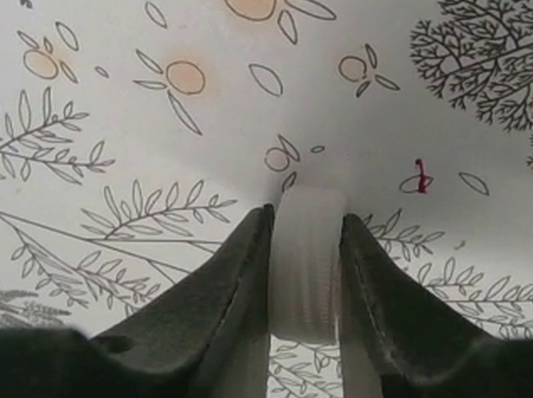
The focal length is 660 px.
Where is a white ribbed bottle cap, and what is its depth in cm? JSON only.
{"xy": [310, 271], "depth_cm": 13.9}
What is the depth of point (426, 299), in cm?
9.4
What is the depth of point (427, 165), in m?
0.14
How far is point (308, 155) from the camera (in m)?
0.14
